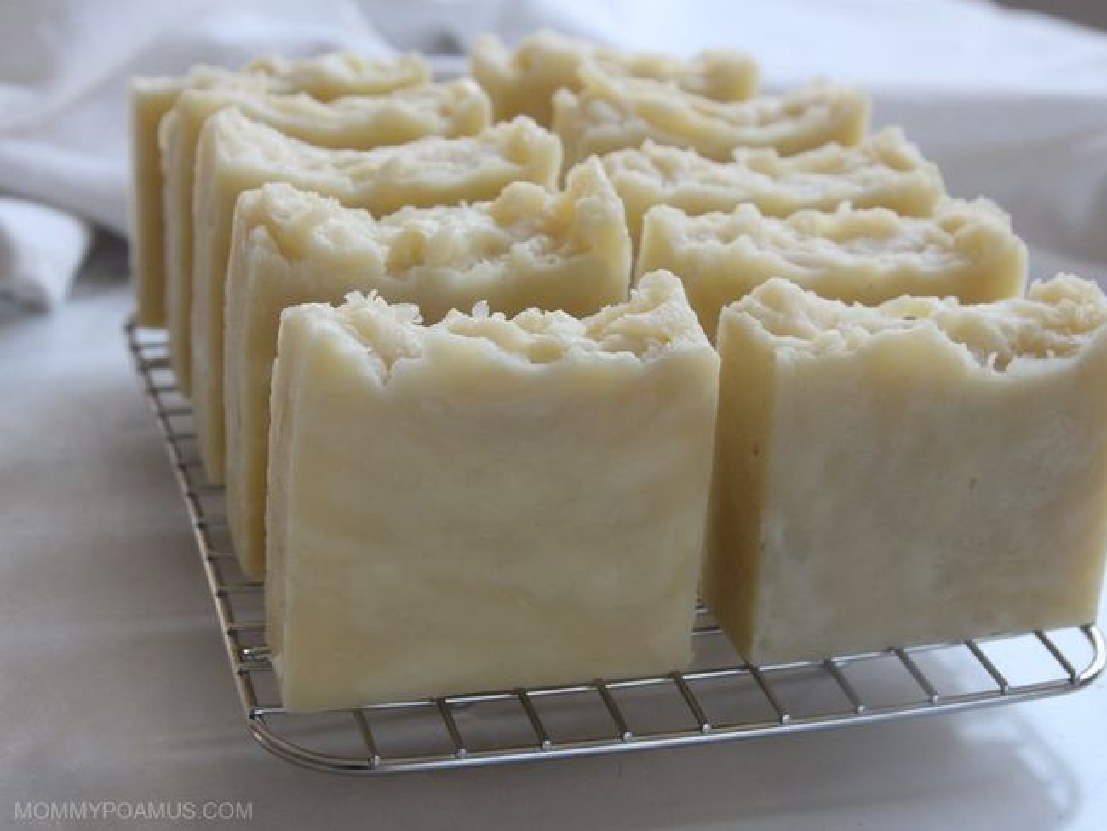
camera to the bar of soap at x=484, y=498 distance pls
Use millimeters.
Maybe 510 millimeters.
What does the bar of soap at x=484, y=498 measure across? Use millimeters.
About 73 millimeters.
